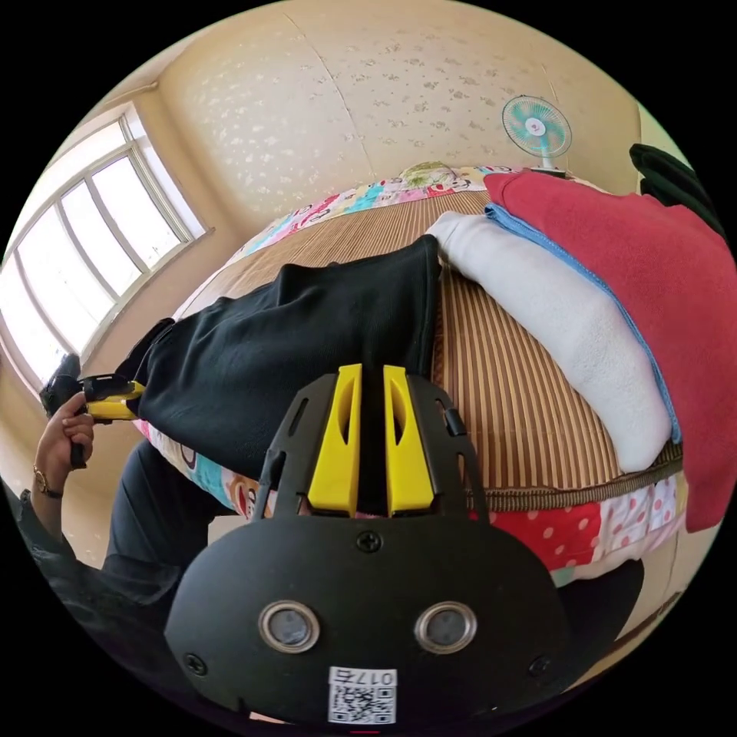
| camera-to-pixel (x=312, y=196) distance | 121.6 cm |
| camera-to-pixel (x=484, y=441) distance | 12.5 cm |
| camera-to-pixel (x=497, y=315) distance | 18.8 cm |
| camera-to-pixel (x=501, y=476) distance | 10.8 cm |
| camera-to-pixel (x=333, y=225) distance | 62.7 cm |
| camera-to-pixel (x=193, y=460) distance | 20.9 cm |
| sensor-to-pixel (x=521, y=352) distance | 15.5 cm |
